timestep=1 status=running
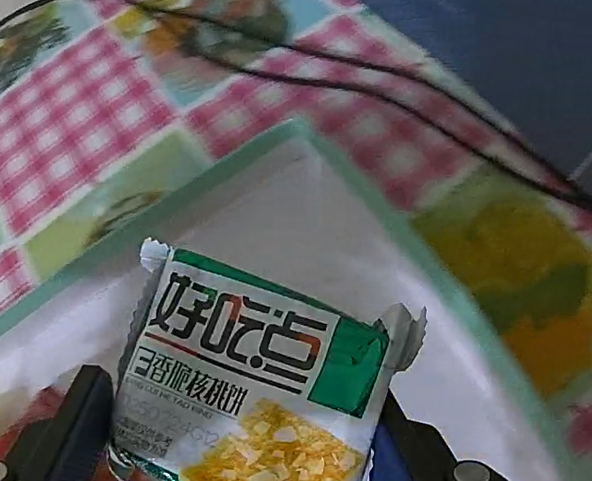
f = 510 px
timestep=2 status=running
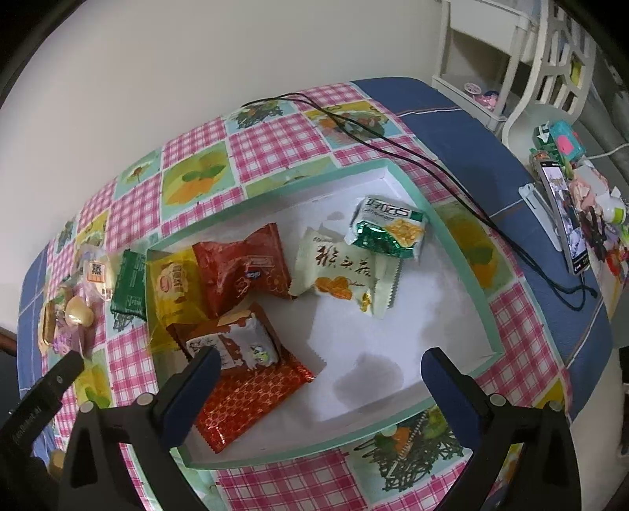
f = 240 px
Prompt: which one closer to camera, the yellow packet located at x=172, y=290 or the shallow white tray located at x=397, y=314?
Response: The yellow packet

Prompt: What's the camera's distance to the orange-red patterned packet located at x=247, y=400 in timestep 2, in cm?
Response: 17.3 centimetres

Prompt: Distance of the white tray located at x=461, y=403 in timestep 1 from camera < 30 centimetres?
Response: Yes

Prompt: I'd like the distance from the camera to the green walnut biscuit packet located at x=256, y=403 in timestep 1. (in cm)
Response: 10.0 centimetres

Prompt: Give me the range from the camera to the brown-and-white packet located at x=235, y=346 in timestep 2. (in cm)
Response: 15.8 centimetres

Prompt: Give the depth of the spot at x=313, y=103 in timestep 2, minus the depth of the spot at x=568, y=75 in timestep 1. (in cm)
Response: 8.3 centimetres

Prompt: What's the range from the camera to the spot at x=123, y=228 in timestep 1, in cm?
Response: 22.6 centimetres

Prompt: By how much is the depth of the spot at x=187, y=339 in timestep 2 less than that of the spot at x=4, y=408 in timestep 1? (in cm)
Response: 6.2 centimetres

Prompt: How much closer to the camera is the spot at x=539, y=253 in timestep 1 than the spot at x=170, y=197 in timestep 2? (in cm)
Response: 6.5 centimetres

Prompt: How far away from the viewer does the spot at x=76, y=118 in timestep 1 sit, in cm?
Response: 28.7 centimetres

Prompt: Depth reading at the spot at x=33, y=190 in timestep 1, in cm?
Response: 27.3 centimetres

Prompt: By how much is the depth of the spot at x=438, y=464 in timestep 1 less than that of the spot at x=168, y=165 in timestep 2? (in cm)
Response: 22.9 centimetres

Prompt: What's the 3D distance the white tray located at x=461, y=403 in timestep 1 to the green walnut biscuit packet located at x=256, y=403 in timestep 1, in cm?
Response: 12.6 centimetres

